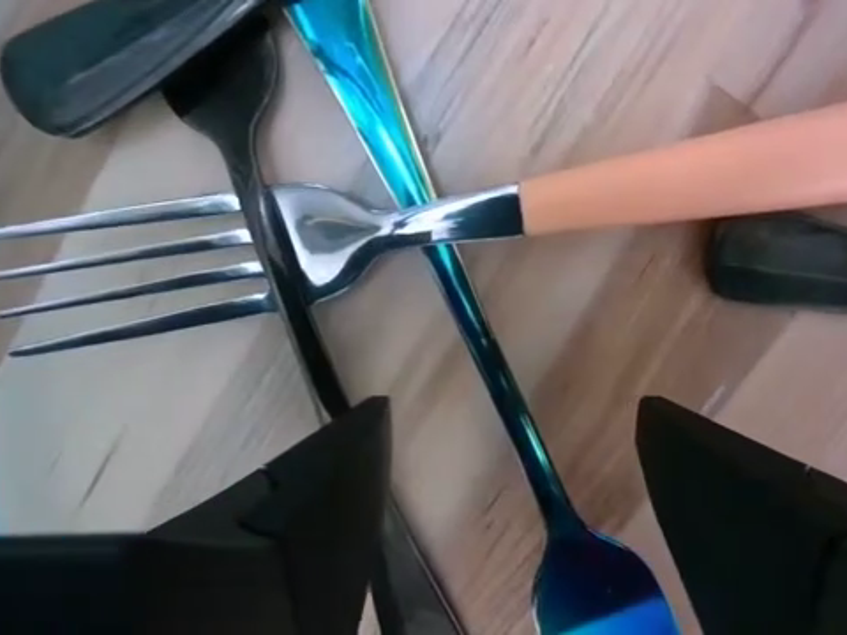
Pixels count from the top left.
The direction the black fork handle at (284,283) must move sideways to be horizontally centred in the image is right.
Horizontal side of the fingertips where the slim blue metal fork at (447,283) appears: left
